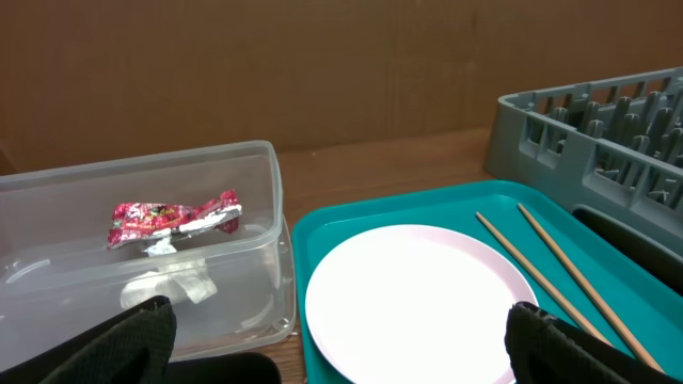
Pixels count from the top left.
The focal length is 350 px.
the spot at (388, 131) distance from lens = 63.0 centimetres
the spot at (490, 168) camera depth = 50.2 centimetres
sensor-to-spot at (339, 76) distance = 56.7 centimetres
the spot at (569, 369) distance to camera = 7.1 centimetres
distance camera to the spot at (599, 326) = 27.2 centimetres
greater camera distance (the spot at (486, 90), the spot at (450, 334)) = the spot at (486, 90)
